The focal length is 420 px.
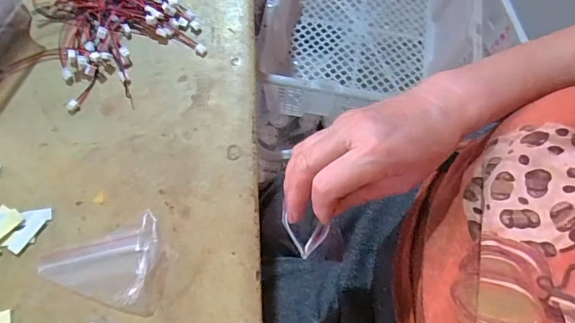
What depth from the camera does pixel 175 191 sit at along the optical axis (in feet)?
1.046

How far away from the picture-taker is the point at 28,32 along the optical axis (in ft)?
1.163

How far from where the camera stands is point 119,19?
13.99 inches

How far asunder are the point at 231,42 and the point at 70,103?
138 millimetres

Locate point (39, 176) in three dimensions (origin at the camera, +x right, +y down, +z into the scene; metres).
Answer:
(-0.186, 0.011, 0.318)

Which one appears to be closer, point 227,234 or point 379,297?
point 227,234

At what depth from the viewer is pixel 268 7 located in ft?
2.206

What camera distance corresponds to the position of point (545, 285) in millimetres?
233

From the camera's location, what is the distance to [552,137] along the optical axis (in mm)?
262

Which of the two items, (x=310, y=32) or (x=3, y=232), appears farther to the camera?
(x=310, y=32)

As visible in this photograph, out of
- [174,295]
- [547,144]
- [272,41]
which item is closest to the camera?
[547,144]

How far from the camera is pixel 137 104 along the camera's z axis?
0.340 m

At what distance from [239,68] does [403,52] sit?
1.852ft

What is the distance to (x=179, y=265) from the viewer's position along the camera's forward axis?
0.991 ft

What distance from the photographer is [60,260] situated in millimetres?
299

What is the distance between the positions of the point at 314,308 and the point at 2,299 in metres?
0.303

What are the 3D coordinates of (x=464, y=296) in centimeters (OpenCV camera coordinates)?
(11.9, 9.0, 29.1)

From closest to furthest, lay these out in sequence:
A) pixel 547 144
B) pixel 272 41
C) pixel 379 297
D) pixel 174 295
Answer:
pixel 547 144
pixel 174 295
pixel 379 297
pixel 272 41

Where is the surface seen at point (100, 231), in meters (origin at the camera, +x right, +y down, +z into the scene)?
(-0.135, 0.050, 0.307)

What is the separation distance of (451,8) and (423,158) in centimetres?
61.8

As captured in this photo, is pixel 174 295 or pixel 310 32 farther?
pixel 310 32

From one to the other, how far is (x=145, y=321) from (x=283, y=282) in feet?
0.820

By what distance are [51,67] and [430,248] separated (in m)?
0.337
